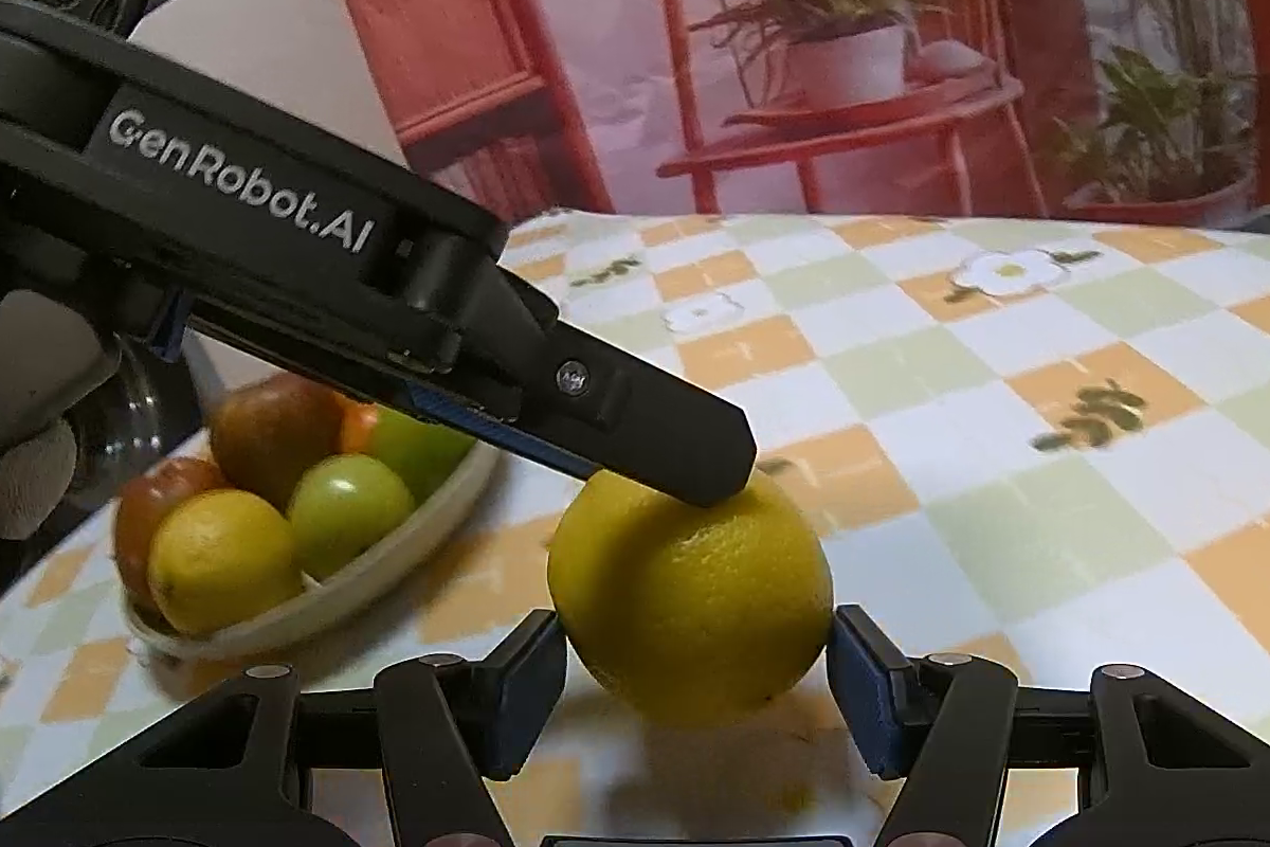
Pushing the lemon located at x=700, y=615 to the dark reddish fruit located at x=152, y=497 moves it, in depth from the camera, farther
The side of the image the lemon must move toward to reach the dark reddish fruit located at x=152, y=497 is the left.
